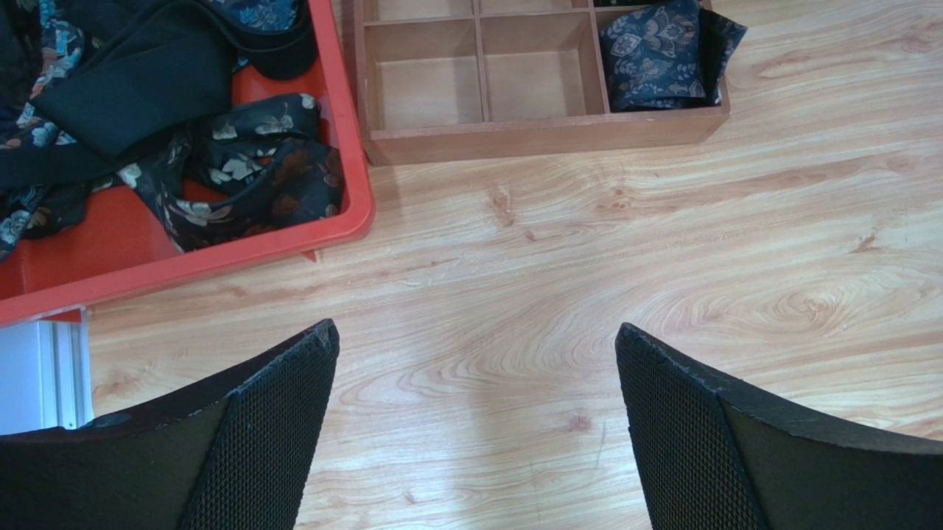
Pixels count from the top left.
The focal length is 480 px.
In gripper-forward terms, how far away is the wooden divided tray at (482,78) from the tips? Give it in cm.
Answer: 24.7
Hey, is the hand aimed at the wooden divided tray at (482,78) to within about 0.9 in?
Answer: No
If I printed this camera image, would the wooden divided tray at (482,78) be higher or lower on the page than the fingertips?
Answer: Higher
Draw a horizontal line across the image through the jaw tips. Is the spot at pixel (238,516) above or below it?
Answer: Below
